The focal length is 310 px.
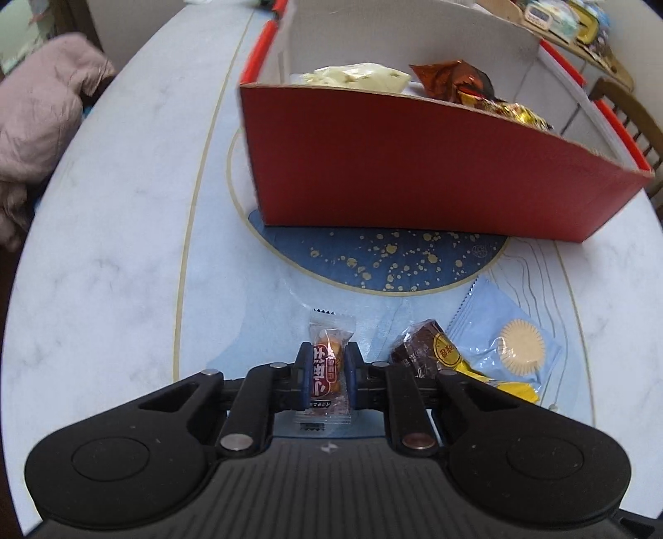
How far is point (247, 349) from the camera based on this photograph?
0.169 m

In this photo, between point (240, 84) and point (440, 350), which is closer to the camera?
point (240, 84)

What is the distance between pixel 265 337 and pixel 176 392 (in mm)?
93

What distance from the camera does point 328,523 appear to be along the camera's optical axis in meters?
0.039

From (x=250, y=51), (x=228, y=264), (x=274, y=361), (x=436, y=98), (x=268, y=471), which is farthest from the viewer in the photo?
(x=250, y=51)

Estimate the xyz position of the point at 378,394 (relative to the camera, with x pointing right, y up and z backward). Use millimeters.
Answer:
(17, -38, -95)

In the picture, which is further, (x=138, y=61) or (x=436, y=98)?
(x=138, y=61)

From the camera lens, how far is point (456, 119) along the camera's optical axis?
111 millimetres

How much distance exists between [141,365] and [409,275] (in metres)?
0.177

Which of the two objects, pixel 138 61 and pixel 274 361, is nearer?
pixel 274 361

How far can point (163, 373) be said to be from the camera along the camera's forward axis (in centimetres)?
15.9

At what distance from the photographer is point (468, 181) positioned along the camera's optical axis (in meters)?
0.151

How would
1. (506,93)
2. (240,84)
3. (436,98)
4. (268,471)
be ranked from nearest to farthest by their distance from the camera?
1. (268,471)
2. (240,84)
3. (436,98)
4. (506,93)

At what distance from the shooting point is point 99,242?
19.0cm

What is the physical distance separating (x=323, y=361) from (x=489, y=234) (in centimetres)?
16.3

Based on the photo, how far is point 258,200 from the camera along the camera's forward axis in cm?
17.4

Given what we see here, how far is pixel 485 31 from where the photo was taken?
215mm

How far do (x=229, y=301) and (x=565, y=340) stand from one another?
0.782 ft

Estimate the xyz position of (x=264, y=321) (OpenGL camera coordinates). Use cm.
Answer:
(-3.7, -2.6, -17.6)

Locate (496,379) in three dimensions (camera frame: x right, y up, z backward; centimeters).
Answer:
(9.9, -6.0, -15.5)

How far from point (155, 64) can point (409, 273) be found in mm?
424

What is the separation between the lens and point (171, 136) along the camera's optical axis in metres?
0.237
